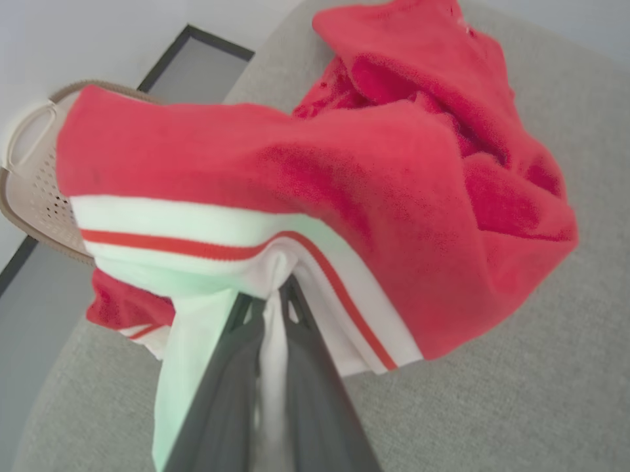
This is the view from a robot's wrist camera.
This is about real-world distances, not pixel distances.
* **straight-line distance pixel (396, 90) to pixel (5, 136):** 51.7 cm
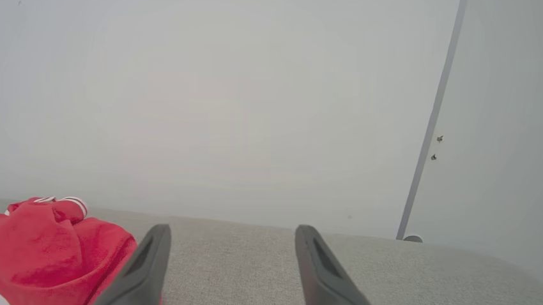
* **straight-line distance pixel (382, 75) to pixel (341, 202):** 24.3 cm
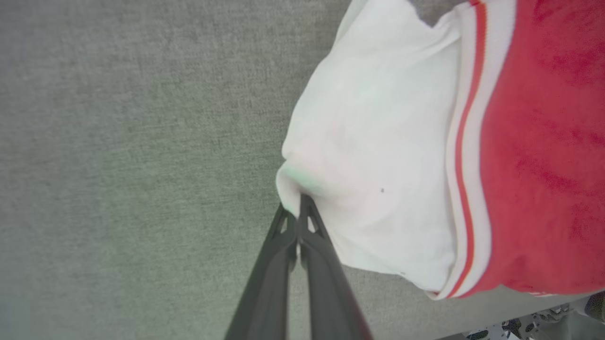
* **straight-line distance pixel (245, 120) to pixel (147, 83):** 4.2 cm
